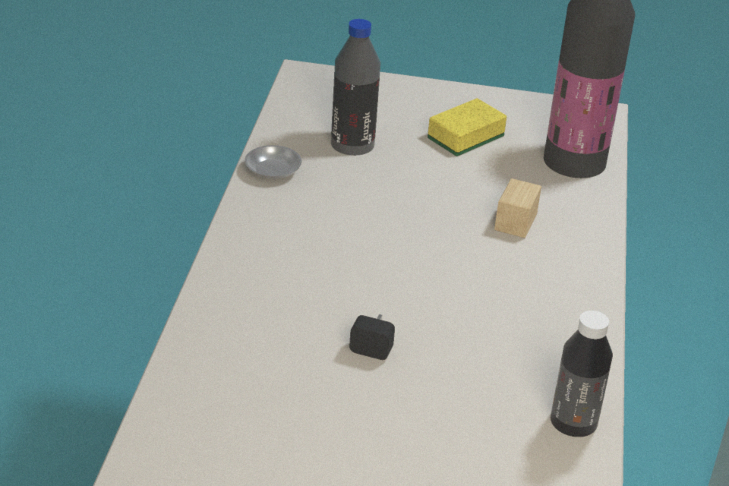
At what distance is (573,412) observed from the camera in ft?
4.726

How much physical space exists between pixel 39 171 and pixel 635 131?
1.510 m

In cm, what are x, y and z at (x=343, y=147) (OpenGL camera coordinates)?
(-2.9, 13.1, -188.2)

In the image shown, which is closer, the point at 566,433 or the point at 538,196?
the point at 566,433

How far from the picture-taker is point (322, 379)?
151.1cm

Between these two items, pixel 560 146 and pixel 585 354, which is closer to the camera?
pixel 585 354

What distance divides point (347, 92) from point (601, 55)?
33.8 cm

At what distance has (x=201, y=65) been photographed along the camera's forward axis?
3.694 m

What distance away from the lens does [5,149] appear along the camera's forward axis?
10.836 feet

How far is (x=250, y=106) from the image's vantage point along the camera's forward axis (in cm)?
353.4

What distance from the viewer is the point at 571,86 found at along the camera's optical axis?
1.800m

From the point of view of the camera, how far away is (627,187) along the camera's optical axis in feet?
10.922

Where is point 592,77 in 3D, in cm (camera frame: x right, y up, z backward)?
(29.8, 21.6, -178.0)

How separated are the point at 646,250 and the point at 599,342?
1.771 meters

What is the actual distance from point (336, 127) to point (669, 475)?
1079 mm

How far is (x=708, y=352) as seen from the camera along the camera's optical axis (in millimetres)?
2837

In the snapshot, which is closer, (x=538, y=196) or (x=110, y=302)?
(x=538, y=196)
